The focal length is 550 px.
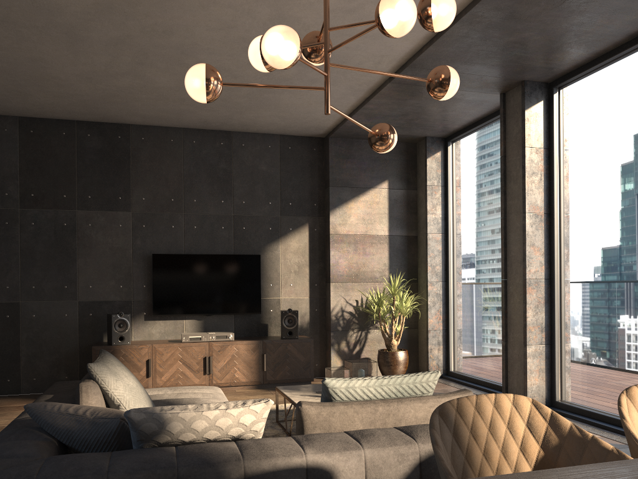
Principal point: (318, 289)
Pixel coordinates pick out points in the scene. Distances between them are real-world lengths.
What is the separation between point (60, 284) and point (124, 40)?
301 centimetres

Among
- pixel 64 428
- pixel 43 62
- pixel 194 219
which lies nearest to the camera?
pixel 64 428

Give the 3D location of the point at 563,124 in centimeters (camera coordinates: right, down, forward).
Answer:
(220, -148, 494)

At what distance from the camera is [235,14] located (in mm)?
3838

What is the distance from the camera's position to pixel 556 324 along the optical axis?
16.5 feet

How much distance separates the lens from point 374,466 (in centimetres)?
193

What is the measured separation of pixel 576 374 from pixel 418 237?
2886mm

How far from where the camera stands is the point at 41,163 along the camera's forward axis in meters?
6.10

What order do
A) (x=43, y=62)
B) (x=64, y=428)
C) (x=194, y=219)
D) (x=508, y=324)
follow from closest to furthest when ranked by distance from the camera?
(x=64, y=428) → (x=43, y=62) → (x=508, y=324) → (x=194, y=219)

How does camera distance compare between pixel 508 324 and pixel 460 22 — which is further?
pixel 508 324

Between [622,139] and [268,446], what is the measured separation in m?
3.91

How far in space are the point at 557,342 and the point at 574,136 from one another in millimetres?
1832

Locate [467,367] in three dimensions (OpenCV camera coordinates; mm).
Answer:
(1762, 920, 6524)

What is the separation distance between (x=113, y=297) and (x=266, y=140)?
262 cm

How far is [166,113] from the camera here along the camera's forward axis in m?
5.98

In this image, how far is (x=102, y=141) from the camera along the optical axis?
20.6 ft

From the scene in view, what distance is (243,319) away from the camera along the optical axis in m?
6.72

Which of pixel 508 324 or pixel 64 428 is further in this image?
pixel 508 324

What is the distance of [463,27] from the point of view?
13.0ft

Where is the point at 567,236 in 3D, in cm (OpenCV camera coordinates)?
(222, -47, 490)

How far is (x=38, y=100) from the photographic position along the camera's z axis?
18.2ft

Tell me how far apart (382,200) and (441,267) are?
1130mm

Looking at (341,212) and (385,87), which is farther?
(341,212)
